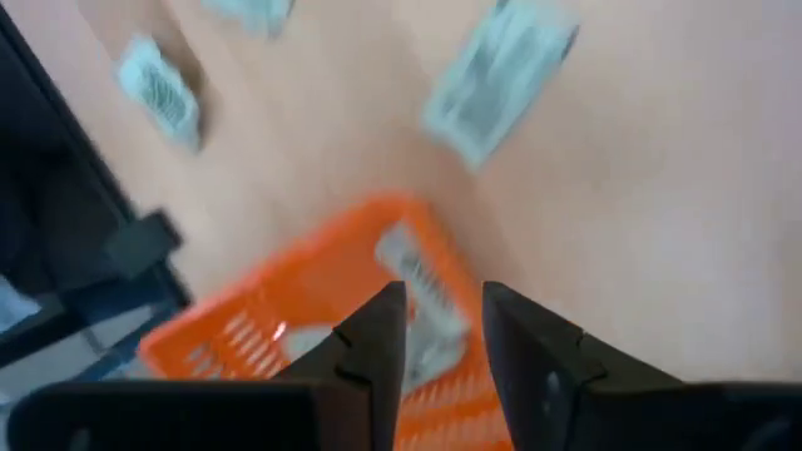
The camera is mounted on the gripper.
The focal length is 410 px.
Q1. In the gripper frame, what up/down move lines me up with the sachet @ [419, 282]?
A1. 4 centimetres down.

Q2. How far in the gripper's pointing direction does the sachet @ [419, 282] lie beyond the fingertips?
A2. 8 centimetres.

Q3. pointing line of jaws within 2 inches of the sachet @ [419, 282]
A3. Yes.

